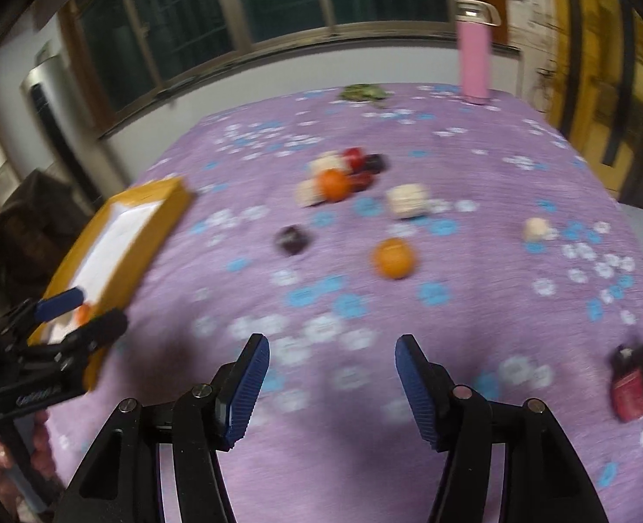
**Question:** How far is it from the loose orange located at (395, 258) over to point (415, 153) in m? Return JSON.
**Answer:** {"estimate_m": 0.198}

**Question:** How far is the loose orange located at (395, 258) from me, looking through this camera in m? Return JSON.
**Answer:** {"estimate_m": 0.188}

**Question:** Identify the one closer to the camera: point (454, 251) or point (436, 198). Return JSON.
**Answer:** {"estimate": "point (454, 251)"}

